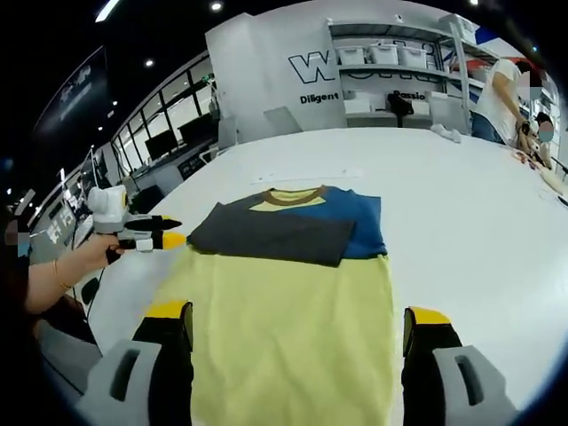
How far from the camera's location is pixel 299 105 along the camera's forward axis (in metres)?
2.22

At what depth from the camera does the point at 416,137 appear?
62.5 cm

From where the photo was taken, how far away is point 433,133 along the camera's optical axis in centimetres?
65.9

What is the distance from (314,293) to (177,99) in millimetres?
4462

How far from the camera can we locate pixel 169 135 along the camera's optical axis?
2242 millimetres

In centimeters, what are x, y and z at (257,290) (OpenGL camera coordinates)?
(-4.7, -8.7, -22.5)

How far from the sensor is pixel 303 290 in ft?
0.70

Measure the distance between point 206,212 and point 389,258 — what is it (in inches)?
16.37

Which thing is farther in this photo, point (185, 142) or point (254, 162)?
point (185, 142)

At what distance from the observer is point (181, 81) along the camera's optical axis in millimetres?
2458

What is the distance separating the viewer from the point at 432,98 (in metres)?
1.26

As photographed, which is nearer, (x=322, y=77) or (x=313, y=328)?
(x=313, y=328)

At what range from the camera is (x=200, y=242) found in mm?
329

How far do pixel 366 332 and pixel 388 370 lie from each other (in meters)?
0.05

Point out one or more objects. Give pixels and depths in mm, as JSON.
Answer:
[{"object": "chest", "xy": [266, 235], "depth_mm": 306}]

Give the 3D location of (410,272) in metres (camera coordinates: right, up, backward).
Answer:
(0.143, -0.062, -0.194)

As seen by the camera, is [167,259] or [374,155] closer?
[167,259]

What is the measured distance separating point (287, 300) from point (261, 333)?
0.05 m
